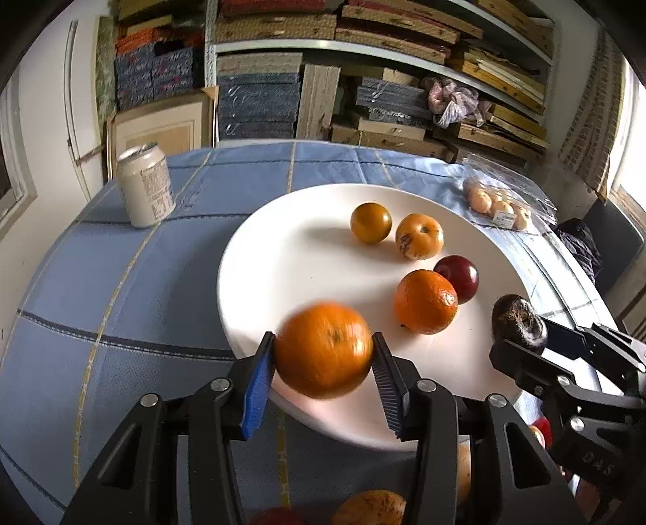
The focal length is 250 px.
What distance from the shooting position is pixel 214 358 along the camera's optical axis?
0.491 ft

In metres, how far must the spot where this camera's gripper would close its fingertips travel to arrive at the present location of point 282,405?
0.042

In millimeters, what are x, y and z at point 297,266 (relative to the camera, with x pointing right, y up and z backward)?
(-22, 7, -206)

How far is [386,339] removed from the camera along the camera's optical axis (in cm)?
16.6

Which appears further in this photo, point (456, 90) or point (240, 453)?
point (456, 90)

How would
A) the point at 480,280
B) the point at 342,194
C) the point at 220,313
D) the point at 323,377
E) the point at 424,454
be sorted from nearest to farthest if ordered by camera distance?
the point at 424,454 → the point at 323,377 → the point at 220,313 → the point at 480,280 → the point at 342,194

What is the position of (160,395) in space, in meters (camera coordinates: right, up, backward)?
(-0.108, -0.079, -0.123)

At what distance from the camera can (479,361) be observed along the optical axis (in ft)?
0.500

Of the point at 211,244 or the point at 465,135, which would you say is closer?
the point at 211,244

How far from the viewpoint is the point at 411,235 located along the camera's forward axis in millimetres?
203

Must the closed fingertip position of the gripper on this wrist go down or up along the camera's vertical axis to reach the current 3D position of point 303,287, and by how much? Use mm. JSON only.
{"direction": "up", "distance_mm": 25}

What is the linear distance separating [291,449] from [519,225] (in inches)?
17.19

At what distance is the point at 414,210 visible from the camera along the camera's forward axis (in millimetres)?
261

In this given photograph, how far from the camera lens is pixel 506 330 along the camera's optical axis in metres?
0.111

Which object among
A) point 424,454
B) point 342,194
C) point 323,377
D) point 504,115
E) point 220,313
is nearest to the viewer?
point 424,454

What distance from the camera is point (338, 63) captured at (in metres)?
0.887

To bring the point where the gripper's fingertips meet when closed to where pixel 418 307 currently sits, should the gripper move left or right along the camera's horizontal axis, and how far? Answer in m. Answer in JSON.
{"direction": "right", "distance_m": 0.059}

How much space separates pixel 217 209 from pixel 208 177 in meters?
0.105

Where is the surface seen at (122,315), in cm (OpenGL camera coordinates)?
(-17.0, -3.4, -15.6)

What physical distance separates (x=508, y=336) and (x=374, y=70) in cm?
126.0

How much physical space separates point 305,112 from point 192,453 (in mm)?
1260

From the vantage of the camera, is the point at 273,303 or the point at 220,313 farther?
the point at 273,303

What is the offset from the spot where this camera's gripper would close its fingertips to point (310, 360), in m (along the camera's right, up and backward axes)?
(-0.005, 0.002, 0.037)

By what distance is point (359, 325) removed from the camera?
4.20 inches

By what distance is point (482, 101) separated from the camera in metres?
0.867

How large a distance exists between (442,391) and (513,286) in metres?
0.176

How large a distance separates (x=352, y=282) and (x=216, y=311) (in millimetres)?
110
